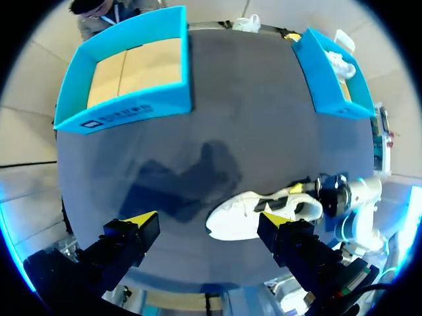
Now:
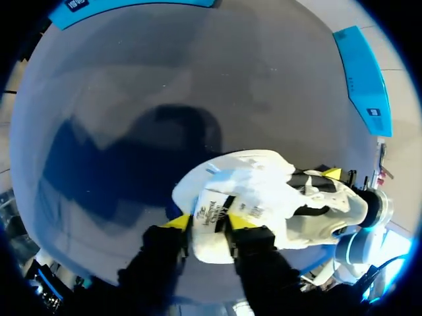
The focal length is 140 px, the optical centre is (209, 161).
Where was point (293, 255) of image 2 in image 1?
hidden
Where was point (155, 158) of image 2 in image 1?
[195, 211]
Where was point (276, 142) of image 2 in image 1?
[251, 186]
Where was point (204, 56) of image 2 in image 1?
[201, 158]
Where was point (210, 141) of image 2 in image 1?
[217, 198]
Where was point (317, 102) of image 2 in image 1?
[277, 145]
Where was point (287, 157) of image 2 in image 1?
[260, 190]
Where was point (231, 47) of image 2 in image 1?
[212, 145]
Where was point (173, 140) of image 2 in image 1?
[201, 202]
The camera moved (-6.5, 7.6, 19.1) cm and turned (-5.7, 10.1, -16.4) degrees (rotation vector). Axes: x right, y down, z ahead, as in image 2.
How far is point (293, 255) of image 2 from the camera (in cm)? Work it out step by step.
Same point in image 1: hidden, so can't triangulate
Depth ≈ 24.7 cm
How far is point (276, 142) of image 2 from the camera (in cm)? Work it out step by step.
Same point in image 1: (251, 186)
Lens distortion: too large to triangulate
Depth ≈ 17.6 cm
